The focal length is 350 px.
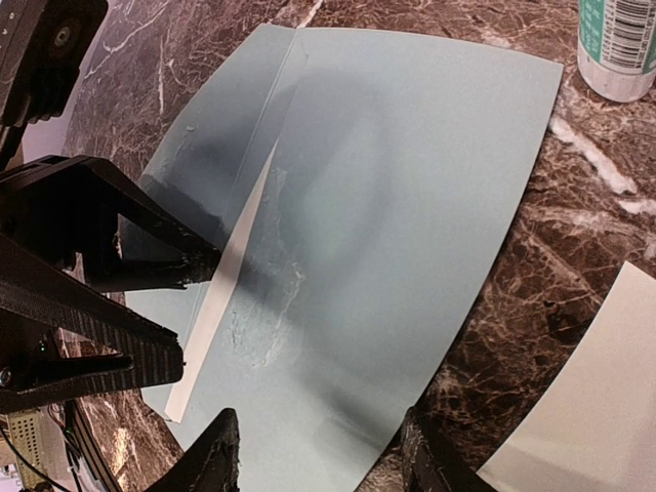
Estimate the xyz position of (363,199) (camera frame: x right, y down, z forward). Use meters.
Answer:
(0.014, -0.015, 0.110)

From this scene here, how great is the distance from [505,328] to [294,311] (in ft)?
0.23

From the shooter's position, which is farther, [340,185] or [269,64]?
[269,64]

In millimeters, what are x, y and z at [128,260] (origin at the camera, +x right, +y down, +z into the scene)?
(-89, 7, 149)

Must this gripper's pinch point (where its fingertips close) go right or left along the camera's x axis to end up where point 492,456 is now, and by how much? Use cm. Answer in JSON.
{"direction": "right", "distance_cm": 4.8}

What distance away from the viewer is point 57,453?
423mm

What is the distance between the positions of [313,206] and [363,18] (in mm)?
77

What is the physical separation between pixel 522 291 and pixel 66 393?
0.465ft

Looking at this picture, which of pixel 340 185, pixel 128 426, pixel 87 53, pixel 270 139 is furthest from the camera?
pixel 87 53

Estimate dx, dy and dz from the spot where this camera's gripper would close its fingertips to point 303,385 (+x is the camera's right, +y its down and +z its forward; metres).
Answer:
(-0.006, -0.003, 0.024)

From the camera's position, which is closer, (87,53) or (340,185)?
(340,185)

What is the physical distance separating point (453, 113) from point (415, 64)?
24 millimetres

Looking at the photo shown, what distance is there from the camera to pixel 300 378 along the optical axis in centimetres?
11.9

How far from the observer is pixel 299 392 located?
118 millimetres

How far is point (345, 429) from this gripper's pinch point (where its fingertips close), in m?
0.02

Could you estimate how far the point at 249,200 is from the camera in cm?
14.2

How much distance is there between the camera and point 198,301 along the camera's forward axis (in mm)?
158

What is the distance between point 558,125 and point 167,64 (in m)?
0.24

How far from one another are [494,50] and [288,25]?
0.10 meters

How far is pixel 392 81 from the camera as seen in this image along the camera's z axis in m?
0.11

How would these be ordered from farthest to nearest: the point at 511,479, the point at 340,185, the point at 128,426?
the point at 128,426
the point at 340,185
the point at 511,479

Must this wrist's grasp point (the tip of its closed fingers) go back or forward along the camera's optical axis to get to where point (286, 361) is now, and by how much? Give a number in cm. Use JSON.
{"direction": "forward", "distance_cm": 3.0}

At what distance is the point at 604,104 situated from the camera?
67mm

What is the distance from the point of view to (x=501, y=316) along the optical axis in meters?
0.08

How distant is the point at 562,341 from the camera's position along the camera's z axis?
7.2 cm

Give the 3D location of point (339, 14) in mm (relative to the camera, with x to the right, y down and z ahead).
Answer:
(9, -96, 123)

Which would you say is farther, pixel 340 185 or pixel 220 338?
pixel 220 338
